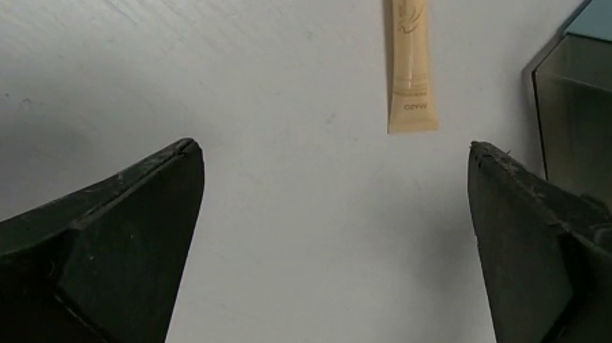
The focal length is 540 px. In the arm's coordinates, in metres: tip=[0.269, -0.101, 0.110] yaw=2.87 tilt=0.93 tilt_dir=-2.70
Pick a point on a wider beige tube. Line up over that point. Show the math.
Wider beige tube: at (412, 101)
Spot straight below the gripper: (166, 78)
Offset right in the picture ~ 0.137 m
Offset up in the picture ~ -0.040 m
Picture right, in the arm's axes = (cos(yaw), sin(yaw)) = (cos(2.87), sin(2.87)) = (-0.963, 0.268)
Picture up, in the arm's axes = (-sin(yaw), cos(yaw)) = (-0.268, -0.963)
Move = offset right * picture right + offset up * picture up = 0.137 * (-0.963, 0.268) + (-0.040) * (-0.268, -0.963) = (-0.121, 0.075) m
New position = tip + move = (0.269, -0.101) + (-0.121, 0.075) = (0.148, -0.026) m
Distance to move = sqrt((-0.121)**2 + 0.075**2) = 0.142 m
Lined up already (within 0.02 m)? 0.142 >= 0.02, so no
